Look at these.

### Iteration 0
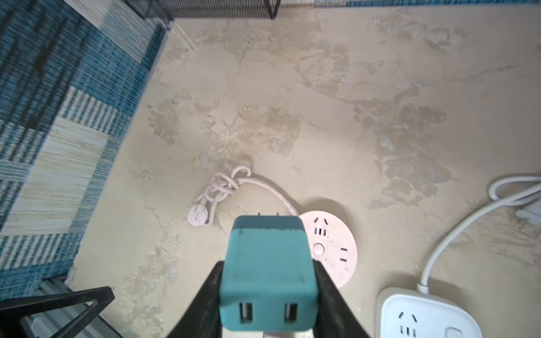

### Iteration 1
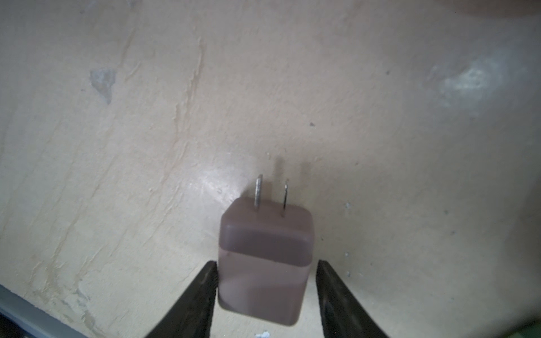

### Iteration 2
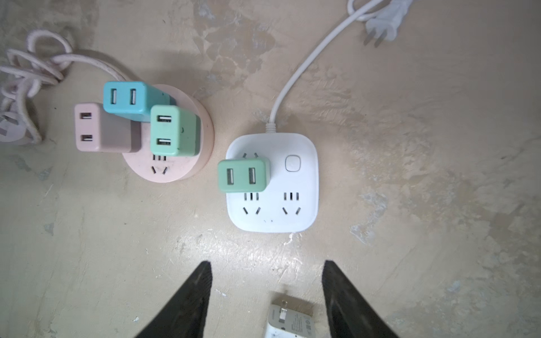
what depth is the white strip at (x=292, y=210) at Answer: 19.8 cm
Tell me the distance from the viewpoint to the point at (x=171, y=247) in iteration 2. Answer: 24.7 cm
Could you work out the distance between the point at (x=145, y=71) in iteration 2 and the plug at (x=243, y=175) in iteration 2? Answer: 19.5 cm
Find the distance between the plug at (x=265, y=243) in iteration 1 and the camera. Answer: 7.8 cm
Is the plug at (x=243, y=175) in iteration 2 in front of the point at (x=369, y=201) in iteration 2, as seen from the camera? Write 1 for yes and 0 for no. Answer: 1
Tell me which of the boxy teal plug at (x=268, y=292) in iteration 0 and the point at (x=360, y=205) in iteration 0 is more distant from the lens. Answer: the point at (x=360, y=205) in iteration 0
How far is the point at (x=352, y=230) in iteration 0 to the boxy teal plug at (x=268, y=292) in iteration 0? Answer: 25.3 cm
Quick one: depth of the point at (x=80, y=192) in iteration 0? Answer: 48.8 cm
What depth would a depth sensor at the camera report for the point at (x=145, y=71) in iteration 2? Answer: 23.6 cm
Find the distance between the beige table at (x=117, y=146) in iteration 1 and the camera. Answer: 11.1 cm
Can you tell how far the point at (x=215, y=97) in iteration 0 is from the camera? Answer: 42.2 cm
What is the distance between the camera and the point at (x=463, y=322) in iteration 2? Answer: 21.7 cm
